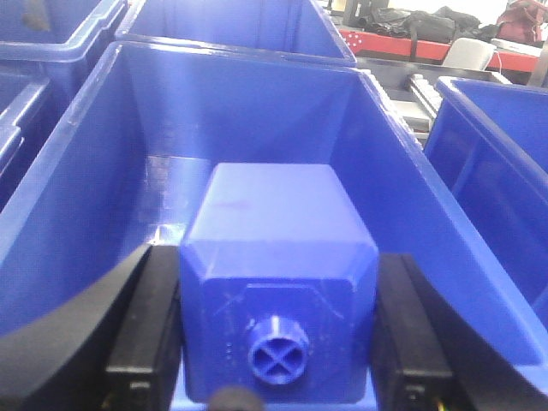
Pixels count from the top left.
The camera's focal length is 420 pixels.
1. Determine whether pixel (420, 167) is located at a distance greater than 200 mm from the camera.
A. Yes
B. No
A.
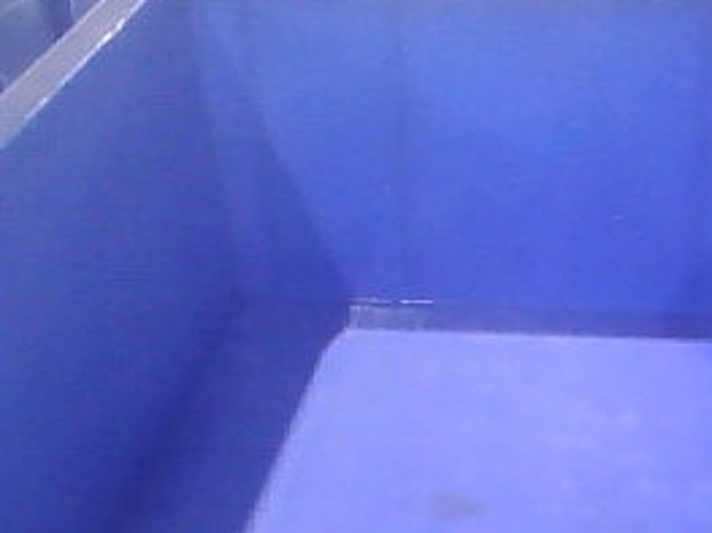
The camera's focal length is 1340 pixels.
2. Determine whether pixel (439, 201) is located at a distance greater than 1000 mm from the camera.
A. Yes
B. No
B.
